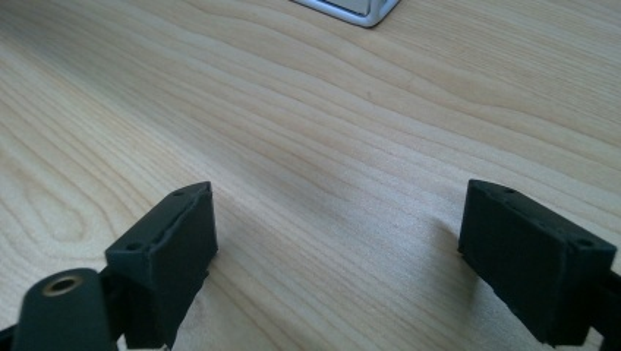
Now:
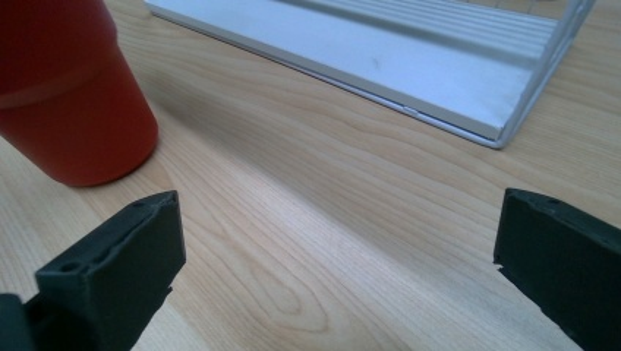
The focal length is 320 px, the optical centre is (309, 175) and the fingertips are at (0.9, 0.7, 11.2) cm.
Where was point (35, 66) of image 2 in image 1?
out of view
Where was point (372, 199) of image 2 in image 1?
[205, 94]
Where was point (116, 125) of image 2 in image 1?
out of view
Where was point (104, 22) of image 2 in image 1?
out of view
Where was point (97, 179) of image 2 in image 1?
out of view
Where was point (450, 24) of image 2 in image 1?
out of view
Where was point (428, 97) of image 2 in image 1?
out of view
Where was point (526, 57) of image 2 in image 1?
out of view
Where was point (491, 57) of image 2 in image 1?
out of view
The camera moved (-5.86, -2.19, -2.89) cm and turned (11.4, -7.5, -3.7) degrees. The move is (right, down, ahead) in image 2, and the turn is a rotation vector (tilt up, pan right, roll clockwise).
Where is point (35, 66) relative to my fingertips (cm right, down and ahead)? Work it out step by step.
In image 1: out of view, so can't triangulate
Depth ≈ 13.7 cm
Right of the camera ≈ -11.9 cm
Down from the camera ≈ -4.7 cm
From the fingertips = (right, down, depth) - fingertips = (-11.9, -4.7, 13.7) - (0.9, 0.7, 11.2) = (-12.8, -5.4, 2.5) cm
Between the fingers? no
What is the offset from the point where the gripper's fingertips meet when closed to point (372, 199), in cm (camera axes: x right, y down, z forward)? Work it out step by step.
In image 1: (205, 94)
Lens distortion: small
Without the rotation = (205, 94) rotated by (-11.4, 7.5, 3.7) degrees = (255, 156)
Shift in x = 255 - 372 = -117 px
Pixels from centre = 255 - 309 = -54 px
Depth = (focal length * move right - pixels from centre * move ahead) / shift = (320 * (-5.86) - (-54) * (-2.89)) / (-117) = (-1875.2 - 156.06) / (-117) = -2031.26 / (-117) = 17.4 cm
Right of the camera = (x - centre x) * depth / focal length = (372 - 309) * 17.4 / 320 = 3.4 cm
Down from the camera = (y - centre y) * depth / focal length = (199 - 175) * 17.4 / 320 = 1.3 cm
From the fingertips = (right, down, depth) - fingertips = (3.4, 1.3, 17.4) - (0.9, 0.7, 11.2) = (2.5, 0.6, 6.2) cm
Between the fingers? no
